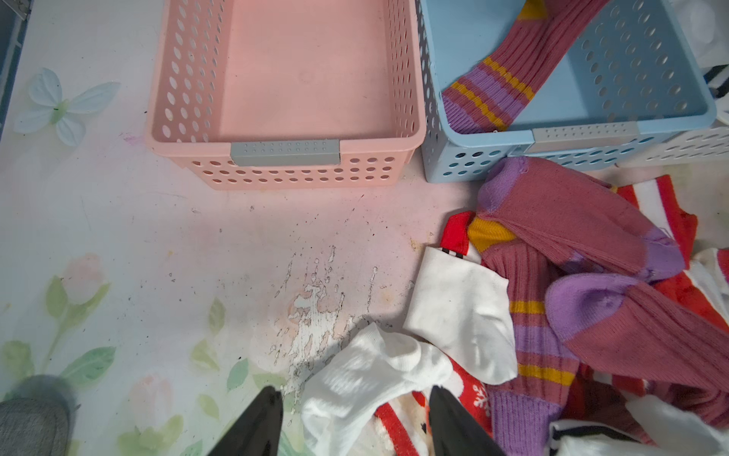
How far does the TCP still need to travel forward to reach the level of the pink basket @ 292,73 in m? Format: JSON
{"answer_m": 0.290}

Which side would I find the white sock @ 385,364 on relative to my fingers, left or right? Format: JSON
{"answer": "right"}

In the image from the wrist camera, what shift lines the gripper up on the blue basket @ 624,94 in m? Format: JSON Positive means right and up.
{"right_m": 0.261, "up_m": 0.098}

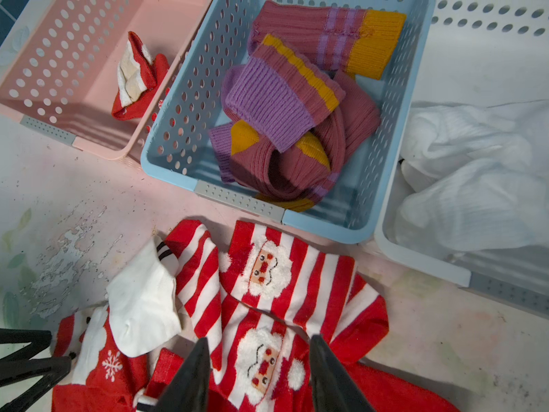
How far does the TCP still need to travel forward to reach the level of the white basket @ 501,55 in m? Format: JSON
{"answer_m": 0.261}

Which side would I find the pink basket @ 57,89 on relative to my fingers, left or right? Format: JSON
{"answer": "left"}

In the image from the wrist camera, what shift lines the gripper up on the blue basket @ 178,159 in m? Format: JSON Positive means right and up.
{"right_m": -0.087, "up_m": 0.022}

